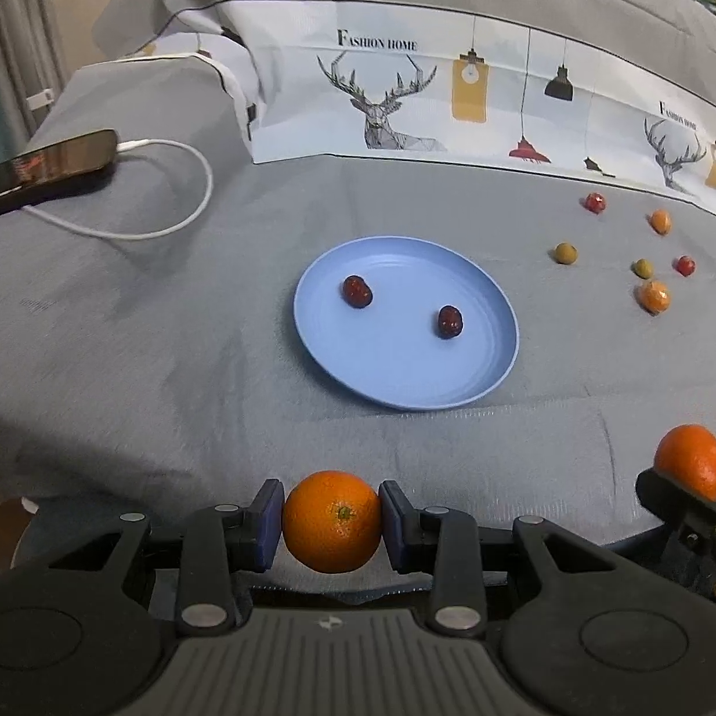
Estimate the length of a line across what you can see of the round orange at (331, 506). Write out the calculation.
Actual span ≈ 3.3 cm
Opposite edges: (331, 470), (331, 574)
Span in the image = 574 - 470 = 104 px
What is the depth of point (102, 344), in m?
0.22
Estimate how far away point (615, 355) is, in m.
0.38
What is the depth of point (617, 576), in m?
0.06
